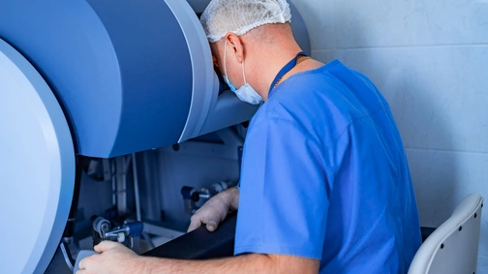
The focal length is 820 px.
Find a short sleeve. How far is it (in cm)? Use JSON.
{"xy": [282, 192], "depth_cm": 176.0}
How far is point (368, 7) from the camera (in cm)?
256.4
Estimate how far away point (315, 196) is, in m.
1.76
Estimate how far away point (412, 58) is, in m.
2.52
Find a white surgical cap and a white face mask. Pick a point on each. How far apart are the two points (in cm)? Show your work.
White surgical cap: at (243, 10), depth ≈ 202.2 cm
White face mask: at (244, 89), depth ≈ 211.1 cm
Gap in the image plane ≈ 19.2 cm
Depth gap = 211.1 − 202.2 = 8.9 cm
Straight-line distance = √(gap in the image plane² + depth gap²) = √(19.2² + 8.9²) = 21.2 cm
